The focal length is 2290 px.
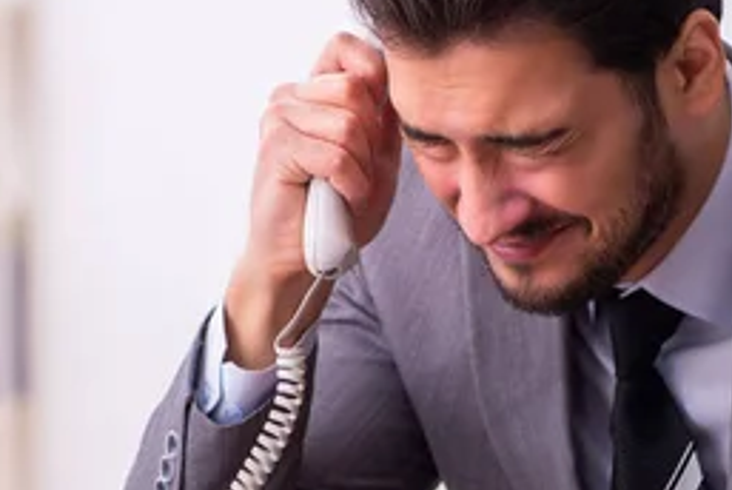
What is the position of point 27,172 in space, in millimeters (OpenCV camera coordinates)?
(-674, -144, 4596)

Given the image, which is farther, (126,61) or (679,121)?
(126,61)

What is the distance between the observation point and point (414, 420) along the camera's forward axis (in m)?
2.07

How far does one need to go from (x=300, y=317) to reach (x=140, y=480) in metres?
0.18

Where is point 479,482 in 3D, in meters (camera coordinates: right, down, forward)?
(0.10, 0.21, 2.01)

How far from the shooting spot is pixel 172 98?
4.54 m

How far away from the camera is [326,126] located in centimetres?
185

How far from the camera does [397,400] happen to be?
2060mm

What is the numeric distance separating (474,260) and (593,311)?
12 cm

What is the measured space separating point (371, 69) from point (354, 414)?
339 mm

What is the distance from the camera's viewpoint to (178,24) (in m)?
4.55

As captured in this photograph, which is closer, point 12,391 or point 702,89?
point 702,89

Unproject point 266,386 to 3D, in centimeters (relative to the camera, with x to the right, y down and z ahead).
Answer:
(-8, 11, 183)

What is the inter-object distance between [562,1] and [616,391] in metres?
0.33

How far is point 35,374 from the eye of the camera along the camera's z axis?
15.1 ft

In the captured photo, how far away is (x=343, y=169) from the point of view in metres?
1.84

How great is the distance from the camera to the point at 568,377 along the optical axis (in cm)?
193

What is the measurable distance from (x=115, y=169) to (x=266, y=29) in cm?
41

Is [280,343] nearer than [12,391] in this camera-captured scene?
Yes

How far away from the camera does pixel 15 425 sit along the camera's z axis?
4.53 metres

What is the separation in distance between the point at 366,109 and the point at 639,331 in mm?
291
